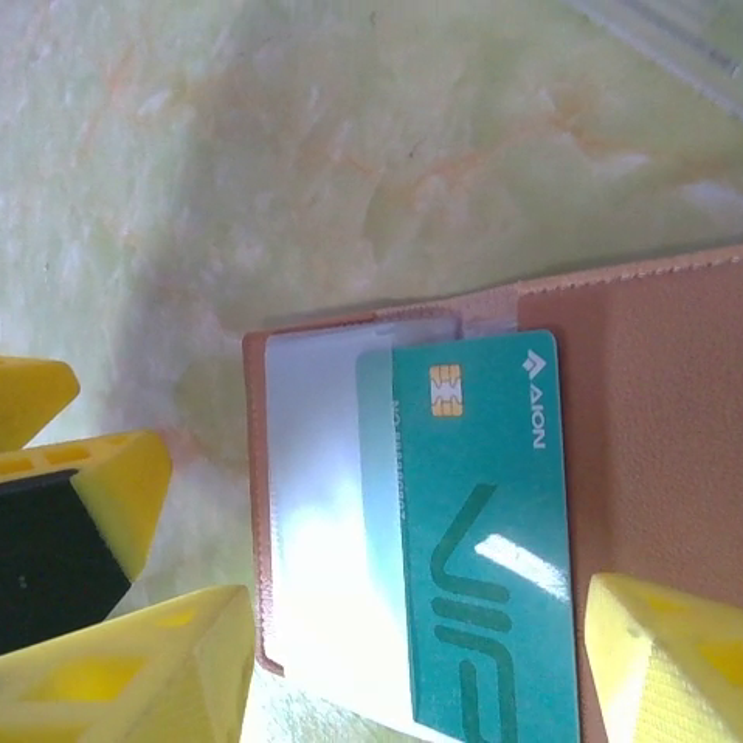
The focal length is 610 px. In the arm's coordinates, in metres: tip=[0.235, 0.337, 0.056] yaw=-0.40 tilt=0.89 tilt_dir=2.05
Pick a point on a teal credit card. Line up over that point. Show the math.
Teal credit card: pixel (487, 579)
Spot straight below the gripper: (544, 565)
Error right in the image ~ -0.013 m
Error up in the image ~ -0.005 m
Image right, in the arm's axes = (cos(yaw), sin(yaw)) = (cos(-0.40), sin(-0.40)) = (0.921, -0.389)
Image up, in the arm's axes = (-sin(yaw), cos(yaw)) = (0.389, 0.921)
Move = error right * image right + error up * image up = -0.013 * (0.921, -0.389) + (-0.005) * (0.389, 0.921) = (-0.014, 0.000) m
Target = tip + move = (0.235, 0.337) + (-0.014, 0.000) = (0.221, 0.337) m
Distance to move = sqrt((-0.014)**2 + 0.000**2) = 0.014 m
Lined up before the move (within 0.02 m)? 0.014 < 0.02, so yes
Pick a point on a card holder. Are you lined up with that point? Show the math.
Card holder: pixel (725, 393)
Spot straight below the gripper: (544, 565)
Error right in the image ~ 0.033 m
Error up in the image ~ 0.031 m
Image right, in the arm's axes = (cos(yaw), sin(yaw)) = (cos(-0.40), sin(-0.40)) = (0.921, -0.389)
Image up, in the arm's axes = (-sin(yaw), cos(yaw)) = (0.389, 0.921)
Move = error right * image right + error up * image up = 0.033 * (0.921, -0.389) + 0.031 * (0.389, 0.921) = (0.042, 0.016) m
Target = tip + move = (0.235, 0.337) + (0.042, 0.016) = (0.277, 0.353) m
Distance to move = sqrt(0.042**2 + 0.016**2) = 0.045 m
Lined up (within 0.02 m)? 0.045 >= 0.02, so no
